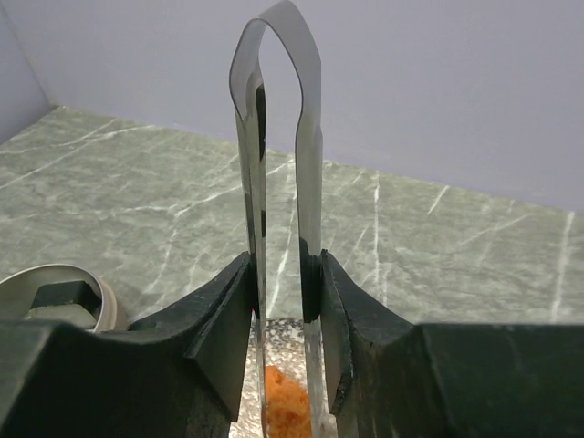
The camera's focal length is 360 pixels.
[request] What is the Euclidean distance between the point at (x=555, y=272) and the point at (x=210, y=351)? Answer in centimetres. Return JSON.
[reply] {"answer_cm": 42.4}
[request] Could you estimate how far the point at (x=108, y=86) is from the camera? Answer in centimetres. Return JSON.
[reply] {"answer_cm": 54.7}
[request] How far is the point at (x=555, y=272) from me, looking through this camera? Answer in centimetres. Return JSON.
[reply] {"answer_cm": 37.6}
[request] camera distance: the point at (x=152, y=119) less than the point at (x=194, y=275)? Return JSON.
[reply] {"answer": false}
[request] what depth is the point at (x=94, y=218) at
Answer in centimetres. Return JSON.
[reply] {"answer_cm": 42.2}
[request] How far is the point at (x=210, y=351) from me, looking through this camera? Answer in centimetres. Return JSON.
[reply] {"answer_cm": 6.8}
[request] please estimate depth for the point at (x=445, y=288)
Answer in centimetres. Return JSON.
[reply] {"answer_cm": 36.2}
